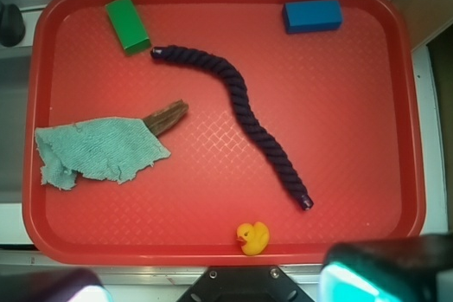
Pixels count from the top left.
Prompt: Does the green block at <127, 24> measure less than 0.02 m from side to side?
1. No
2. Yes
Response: 1

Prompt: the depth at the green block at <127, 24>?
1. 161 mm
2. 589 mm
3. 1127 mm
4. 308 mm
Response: 4

